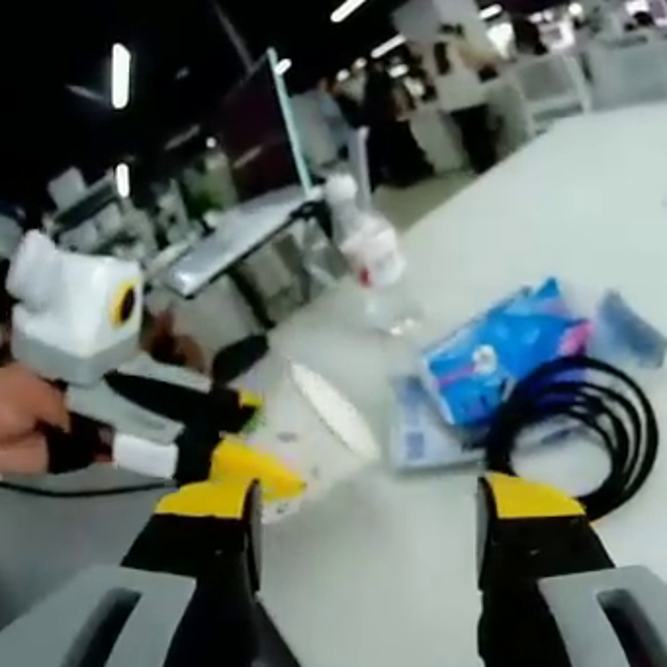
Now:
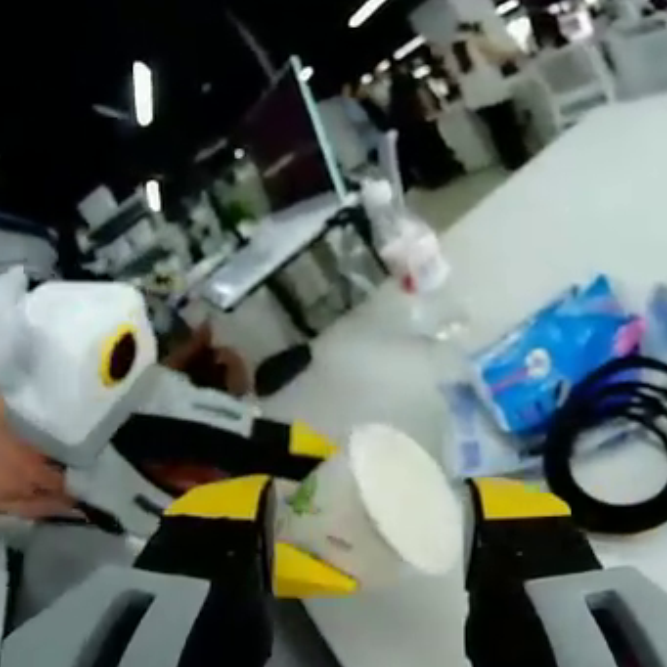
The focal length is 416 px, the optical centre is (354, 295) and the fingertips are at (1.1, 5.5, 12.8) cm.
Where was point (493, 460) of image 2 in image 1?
[437, 451]
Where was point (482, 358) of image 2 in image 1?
[430, 353]
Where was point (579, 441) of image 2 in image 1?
[521, 435]
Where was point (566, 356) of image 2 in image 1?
[512, 354]
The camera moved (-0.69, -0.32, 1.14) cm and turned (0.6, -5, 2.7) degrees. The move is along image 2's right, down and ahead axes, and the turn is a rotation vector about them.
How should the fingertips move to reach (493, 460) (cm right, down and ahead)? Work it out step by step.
In image 1: (437, 451)
Lens distortion: too large to triangulate
Depth ≈ 24.9 cm
Right of the camera ≈ 9.2 cm
Down from the camera ≈ 10.9 cm
Offset = (right, down, depth) - fingertips = (9.2, 10.9, 24.9) - (1.1, 5.5, 12.8) = (8.1, 5.4, 12.1) cm
Between the fingers? no
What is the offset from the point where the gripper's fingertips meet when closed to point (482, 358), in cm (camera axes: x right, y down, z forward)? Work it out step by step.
In image 1: (430, 353)
Lens distortion: too large to triangulate
Depth ≈ 33.4 cm
Right of the camera ≈ 10.6 cm
Down from the camera ≈ 5.3 cm
Offset = (right, down, depth) - fingertips = (10.6, 5.3, 33.4) - (1.1, 5.5, 12.8) = (9.5, -0.2, 20.6) cm
Between the fingers? no
